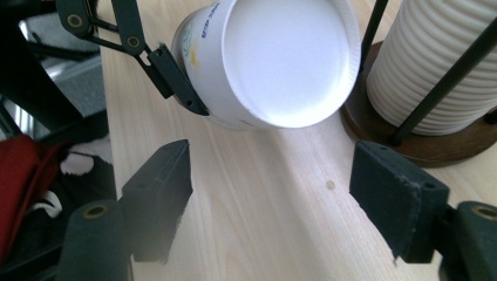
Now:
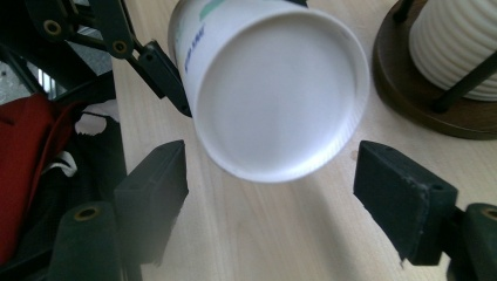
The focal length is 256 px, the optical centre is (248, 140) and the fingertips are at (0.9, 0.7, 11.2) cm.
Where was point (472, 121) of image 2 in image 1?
[421, 152]
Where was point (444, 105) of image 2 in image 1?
[399, 138]
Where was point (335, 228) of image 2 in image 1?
[317, 253]
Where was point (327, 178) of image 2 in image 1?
[307, 206]
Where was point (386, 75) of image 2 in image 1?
[351, 115]
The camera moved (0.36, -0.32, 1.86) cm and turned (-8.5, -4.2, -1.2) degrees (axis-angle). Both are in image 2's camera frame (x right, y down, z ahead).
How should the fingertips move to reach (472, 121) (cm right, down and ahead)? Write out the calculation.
In image 1: (421, 152)
Lens distortion: small
Corrected for the turn = (421, 152) rotated by (8.5, 4.2, 1.2) degrees = (451, 118)
Disparity in x = 451 − 472 = -21 px
Pixels from centre = 451 − 248 = 203 px
Depth = (focal length × move right − pixels from centre × move ahead) ÷ disparity = (256 × 0.36 − 203 × 1.86) ÷ (-21) = (92.16 − 377.58) ÷ (-21) = -285.42 ÷ (-21) = 13.6 cm
Right of the camera ≈ 12.1 cm
Down from the camera ≈ -1.0 cm
Offset = (right, down, depth) − fingertips = (12.1, -1.0, 13.6) − (0.9, 0.7, 11.2) = (11.2, -1.7, 2.4) cm
Would closing now pinch that exact spot? no
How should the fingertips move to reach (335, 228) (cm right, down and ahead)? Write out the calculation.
In image 1: (317, 253)
Lens distortion: small, but the parallax is too slight for a reliable depth
Depth ≈ 14.4 cm
Right of the camera = (x − centre x) × depth ÷ focal length = (335 − 248) × 14.4 ÷ 256 = 4.9 cm
Down from the camera = (y − centre y) × depth ÷ focal length = (228 − 140) × 14.4 ÷ 256 = 5.0 cm
Offset = (right, down, depth) − fingertips = (4.9, 5.0, 14.4) − (0.9, 0.7, 11.2) = (4.0, 4.3, 3.2) cm
Would closing now pinch that exact spot? no
